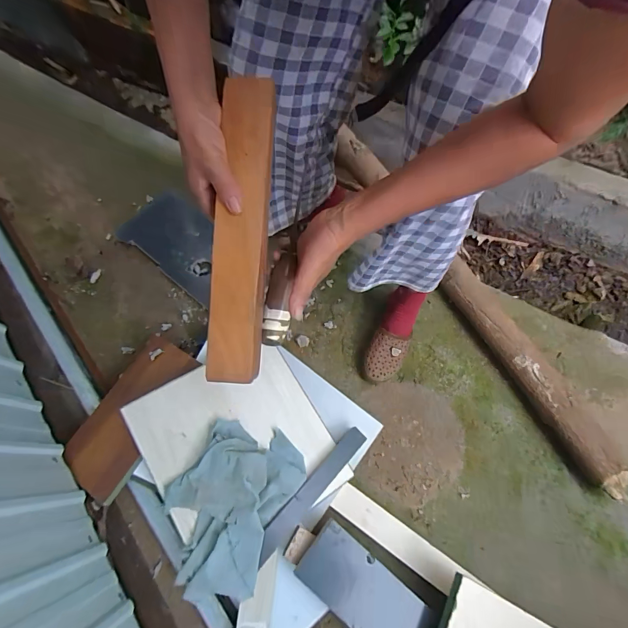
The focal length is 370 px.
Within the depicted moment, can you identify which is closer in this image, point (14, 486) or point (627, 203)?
point (14, 486)

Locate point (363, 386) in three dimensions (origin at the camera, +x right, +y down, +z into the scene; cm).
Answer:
(10.5, 15.4, 78.6)

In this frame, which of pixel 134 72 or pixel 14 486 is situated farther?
pixel 134 72

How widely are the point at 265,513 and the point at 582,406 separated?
640mm

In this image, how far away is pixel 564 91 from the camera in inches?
11.72

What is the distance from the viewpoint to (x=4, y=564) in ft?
1.424

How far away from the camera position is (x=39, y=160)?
1.102 m

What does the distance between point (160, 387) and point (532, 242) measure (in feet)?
3.961

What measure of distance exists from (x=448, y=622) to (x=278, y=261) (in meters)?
0.585

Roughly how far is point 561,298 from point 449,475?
0.765 m

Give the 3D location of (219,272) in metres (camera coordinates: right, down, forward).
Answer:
(-0.101, -0.044, 0.394)

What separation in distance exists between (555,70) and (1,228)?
3.722ft

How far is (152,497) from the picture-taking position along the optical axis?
630mm

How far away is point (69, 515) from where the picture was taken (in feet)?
1.861

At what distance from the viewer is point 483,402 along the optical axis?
790 mm

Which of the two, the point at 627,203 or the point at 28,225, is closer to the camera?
the point at 28,225

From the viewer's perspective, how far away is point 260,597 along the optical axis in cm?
57.6

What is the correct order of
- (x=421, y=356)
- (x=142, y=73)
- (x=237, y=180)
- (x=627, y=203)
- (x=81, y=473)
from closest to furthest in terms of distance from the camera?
(x=237, y=180), (x=81, y=473), (x=421, y=356), (x=627, y=203), (x=142, y=73)

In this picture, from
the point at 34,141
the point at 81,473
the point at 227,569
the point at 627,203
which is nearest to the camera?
the point at 227,569

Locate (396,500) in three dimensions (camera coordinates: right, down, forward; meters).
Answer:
(0.155, 0.352, 0.695)

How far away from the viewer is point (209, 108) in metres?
0.368

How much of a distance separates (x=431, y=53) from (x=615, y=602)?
94.3cm

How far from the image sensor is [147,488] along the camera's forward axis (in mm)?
638
